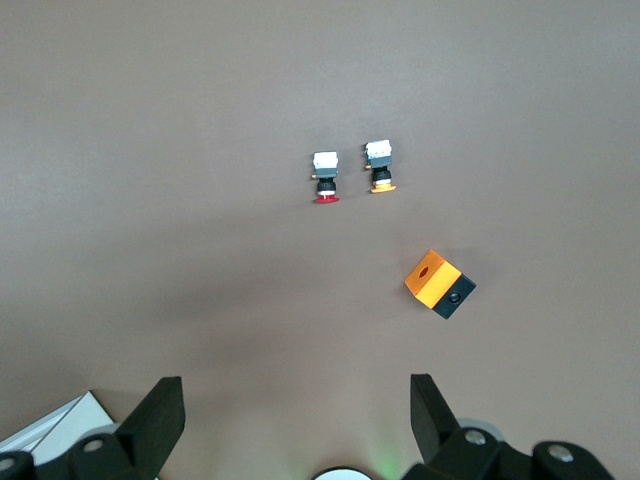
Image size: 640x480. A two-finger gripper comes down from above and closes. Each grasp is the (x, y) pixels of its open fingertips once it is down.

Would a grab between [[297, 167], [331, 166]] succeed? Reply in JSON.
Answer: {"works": false, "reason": "finger_hits_object"}

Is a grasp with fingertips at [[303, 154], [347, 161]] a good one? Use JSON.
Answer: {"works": true}

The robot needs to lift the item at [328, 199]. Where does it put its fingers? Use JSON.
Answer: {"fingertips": [[309, 177], [342, 177]]}

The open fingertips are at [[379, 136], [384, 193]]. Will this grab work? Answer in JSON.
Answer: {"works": true}

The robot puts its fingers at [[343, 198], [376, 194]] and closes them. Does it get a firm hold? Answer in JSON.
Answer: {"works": false, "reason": "finger_hits_object"}

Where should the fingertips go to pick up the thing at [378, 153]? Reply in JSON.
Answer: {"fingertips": [[361, 169], [394, 163]]}

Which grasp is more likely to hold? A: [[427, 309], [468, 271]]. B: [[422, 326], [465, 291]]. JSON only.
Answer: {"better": "A", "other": "finger_hits_object"}

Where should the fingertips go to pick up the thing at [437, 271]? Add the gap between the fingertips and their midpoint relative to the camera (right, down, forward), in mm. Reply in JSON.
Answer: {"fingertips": [[421, 305], [457, 262]], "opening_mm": 88, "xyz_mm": [185, 67, 610]}

